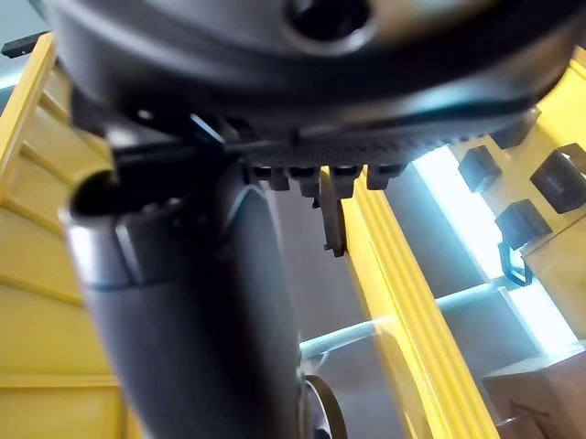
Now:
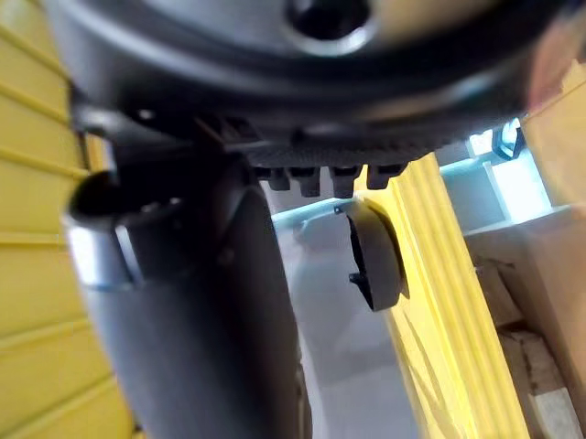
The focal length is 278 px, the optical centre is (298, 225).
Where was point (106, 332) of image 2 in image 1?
on the gripper
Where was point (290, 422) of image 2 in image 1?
on the gripper
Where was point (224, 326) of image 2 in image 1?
on the gripper
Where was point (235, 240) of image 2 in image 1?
on the gripper
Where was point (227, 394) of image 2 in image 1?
moved
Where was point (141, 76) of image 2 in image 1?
on the gripper
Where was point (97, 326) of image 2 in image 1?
on the gripper
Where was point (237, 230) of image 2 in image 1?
on the gripper
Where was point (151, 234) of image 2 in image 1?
on the gripper
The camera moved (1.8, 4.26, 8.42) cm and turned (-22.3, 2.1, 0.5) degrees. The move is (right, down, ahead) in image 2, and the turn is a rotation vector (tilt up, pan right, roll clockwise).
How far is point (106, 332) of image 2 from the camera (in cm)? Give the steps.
Same point in image 1: it moves with the camera, so can't triangulate
Depth ~ 6.0 cm
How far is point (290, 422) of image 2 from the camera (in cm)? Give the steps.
Same point in image 1: it moves with the camera, so can't triangulate
Depth ~ 7.3 cm
